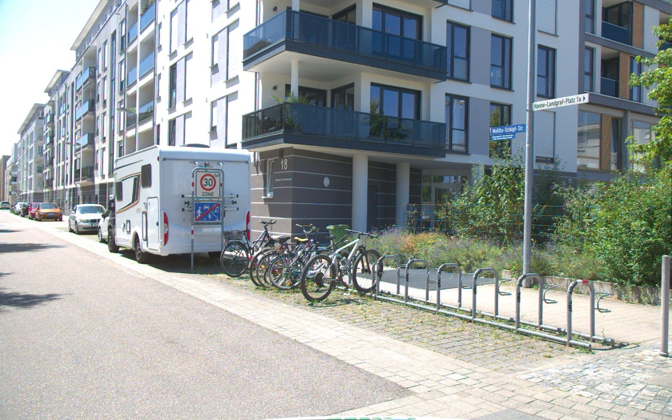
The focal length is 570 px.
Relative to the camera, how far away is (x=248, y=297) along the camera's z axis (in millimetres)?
9066

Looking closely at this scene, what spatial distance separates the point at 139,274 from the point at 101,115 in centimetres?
4089

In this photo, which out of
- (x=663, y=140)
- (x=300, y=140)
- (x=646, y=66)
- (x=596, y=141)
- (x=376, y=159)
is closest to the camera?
(x=663, y=140)

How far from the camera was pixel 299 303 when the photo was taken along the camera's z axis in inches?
332

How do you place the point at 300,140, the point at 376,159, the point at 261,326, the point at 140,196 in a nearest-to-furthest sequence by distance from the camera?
the point at 261,326
the point at 140,196
the point at 300,140
the point at 376,159

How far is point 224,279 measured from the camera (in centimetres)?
1102

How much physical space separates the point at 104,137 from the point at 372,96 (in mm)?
30731

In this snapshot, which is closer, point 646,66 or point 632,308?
point 632,308

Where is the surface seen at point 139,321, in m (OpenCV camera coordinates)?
(-2.60, 1.40, 7.26)

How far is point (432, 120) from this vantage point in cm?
2219

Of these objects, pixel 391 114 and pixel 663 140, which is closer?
pixel 663 140

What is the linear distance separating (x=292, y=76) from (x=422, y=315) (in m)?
13.3

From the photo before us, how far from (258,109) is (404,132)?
5.86m

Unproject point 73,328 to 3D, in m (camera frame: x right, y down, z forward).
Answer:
(-3.27, 1.43, 6.91)

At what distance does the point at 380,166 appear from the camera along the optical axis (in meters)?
23.9

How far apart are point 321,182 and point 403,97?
236 inches

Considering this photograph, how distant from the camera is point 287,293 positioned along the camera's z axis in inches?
366

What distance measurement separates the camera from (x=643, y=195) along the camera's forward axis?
9283 millimetres

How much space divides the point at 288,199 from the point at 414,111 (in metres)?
7.02

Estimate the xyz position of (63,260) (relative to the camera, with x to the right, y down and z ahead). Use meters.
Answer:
(-7.41, 1.37, 15.04)

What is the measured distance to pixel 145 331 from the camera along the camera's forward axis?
6.76m

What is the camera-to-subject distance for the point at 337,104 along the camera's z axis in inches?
899

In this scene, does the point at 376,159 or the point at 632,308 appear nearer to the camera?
the point at 632,308
